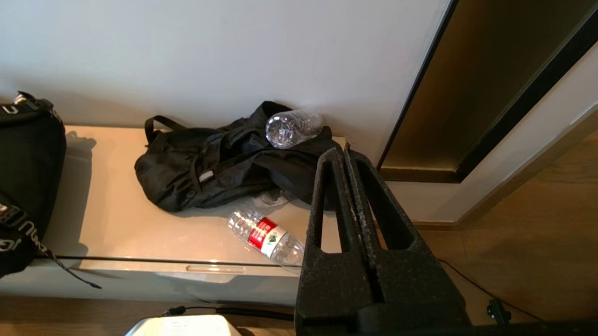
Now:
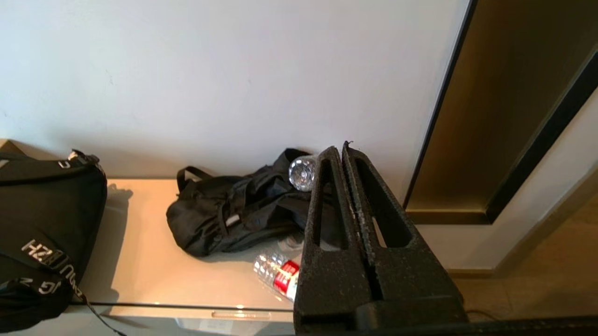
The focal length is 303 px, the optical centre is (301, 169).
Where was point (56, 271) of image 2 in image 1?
[14, 228]
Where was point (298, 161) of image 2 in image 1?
[276, 118]
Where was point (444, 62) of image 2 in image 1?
[437, 17]
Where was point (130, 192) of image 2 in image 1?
[92, 141]
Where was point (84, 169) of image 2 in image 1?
[36, 115]
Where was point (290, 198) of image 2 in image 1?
[267, 156]
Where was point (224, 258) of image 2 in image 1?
[197, 213]
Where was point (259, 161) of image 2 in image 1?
[234, 113]
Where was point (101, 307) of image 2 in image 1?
[69, 261]
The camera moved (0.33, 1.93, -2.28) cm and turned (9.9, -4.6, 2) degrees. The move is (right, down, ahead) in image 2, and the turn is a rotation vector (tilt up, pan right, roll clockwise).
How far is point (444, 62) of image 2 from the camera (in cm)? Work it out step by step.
In image 1: (437, 17)
Lens distortion: small
Corrected for the turn = (437, 17) rotated by (-9.9, 4.6, -2) degrees = (452, 69)
Disparity in x = 452 − 444 = 8 px, too small to triangulate
Depth ≈ 55.6 cm
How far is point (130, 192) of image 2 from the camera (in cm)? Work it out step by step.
In image 1: (92, 141)
Lens distortion: small
Corrected for the turn = (92, 141) rotated by (-9.9, 4.6, -2) degrees = (126, 200)
Disparity in y = 200 − 192 = 8 px, too small to triangulate
Depth ≈ 84.1 cm
